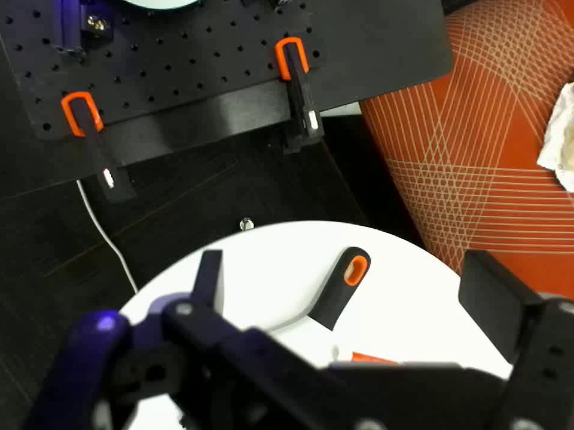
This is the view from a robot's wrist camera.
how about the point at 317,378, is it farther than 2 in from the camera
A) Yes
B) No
A
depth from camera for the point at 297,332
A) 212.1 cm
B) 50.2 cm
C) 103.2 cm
B
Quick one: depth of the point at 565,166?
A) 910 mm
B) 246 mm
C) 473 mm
A
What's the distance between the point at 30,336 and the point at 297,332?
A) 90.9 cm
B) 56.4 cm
A
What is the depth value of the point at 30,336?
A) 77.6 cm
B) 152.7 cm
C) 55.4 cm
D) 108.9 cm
D
